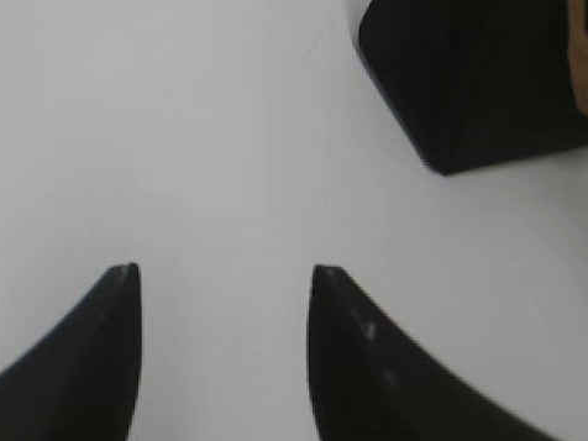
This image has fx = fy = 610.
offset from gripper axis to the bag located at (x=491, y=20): 0.17 m right, 0.01 m up
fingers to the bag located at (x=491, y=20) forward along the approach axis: 0.28 m
